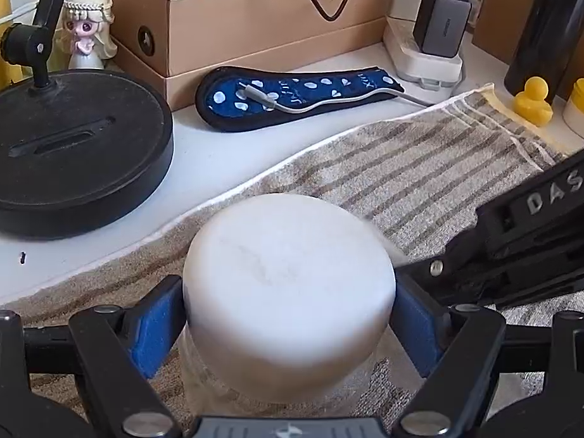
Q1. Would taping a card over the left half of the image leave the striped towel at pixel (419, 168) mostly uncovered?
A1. yes

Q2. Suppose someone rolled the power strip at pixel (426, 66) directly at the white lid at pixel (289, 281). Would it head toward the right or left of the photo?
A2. left

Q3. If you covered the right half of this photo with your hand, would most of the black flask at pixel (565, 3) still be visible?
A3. no

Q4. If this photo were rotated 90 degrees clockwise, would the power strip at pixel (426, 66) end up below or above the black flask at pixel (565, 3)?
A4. above

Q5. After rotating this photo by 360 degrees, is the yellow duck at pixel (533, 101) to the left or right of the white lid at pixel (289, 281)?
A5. right

